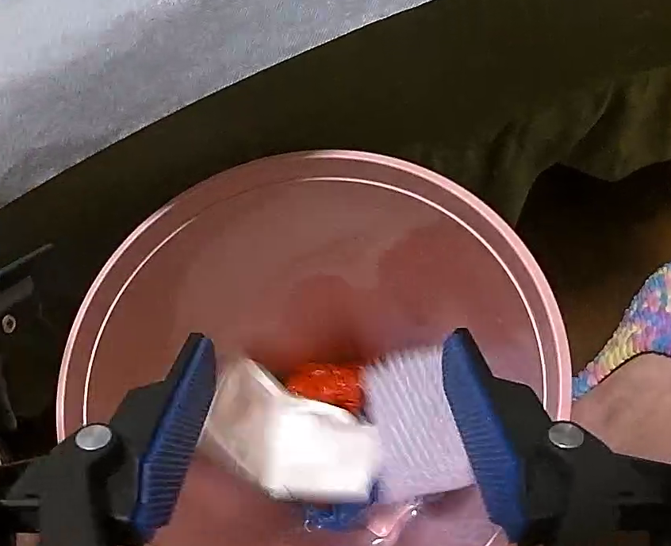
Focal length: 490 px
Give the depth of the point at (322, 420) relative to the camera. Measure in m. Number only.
0.377
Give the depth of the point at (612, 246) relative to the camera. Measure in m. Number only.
0.474
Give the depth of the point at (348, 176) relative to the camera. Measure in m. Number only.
0.263
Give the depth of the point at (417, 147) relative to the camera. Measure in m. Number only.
0.313
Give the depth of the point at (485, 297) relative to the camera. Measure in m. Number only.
0.252
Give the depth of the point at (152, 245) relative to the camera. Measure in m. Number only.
0.268
